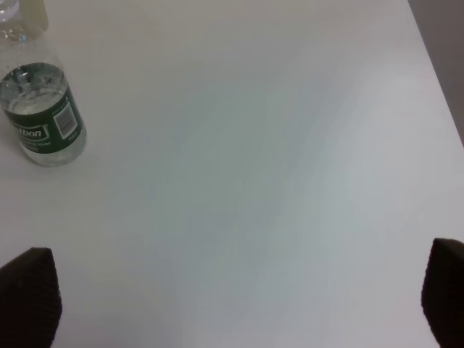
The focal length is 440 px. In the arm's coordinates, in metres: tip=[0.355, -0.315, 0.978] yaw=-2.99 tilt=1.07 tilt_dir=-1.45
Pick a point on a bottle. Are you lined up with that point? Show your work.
Bottle: at (39, 108)
Going straight down, the gripper lands: below the picture
Offset right in the picture: about -0.154 m
Offset up in the picture: about 0.219 m
Picture right, in the arm's axes = (cos(yaw), sin(yaw)) = (cos(-2.99), sin(-2.99)) = (-0.989, -0.151)
Picture up, in the arm's axes = (-sin(yaw), cos(yaw)) = (0.151, -0.989)
Move = offset right * picture right + offset up * picture up = -0.154 * (-0.989, -0.151) + 0.219 * (0.151, -0.989) = (0.185, -0.193) m
Goal = tip + move = (0.355, -0.315) + (0.185, -0.193) = (0.540, -0.508) m
Distance to move = sqrt(0.185^2 + (-0.193)^2) = 0.267 m
Lined up (within 0.02 m)? 0.267 >= 0.02, so no
